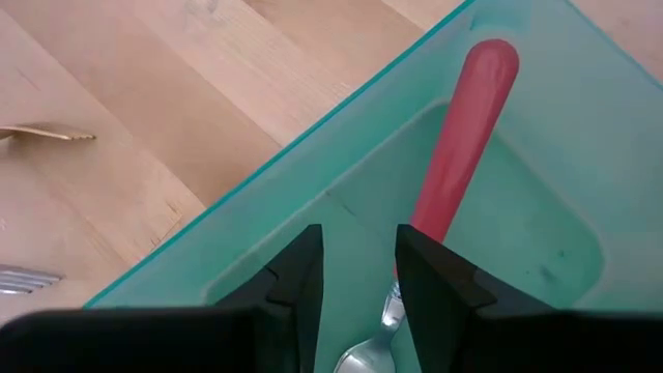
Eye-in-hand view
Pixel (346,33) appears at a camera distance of 17.7 cm.
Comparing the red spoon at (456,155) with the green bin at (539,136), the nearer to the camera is the red spoon.
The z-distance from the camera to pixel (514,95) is 16.5 cm.
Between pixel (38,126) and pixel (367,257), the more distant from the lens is pixel (38,126).
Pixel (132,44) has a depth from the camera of 18.6 cm.
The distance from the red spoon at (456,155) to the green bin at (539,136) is 7.5 cm.
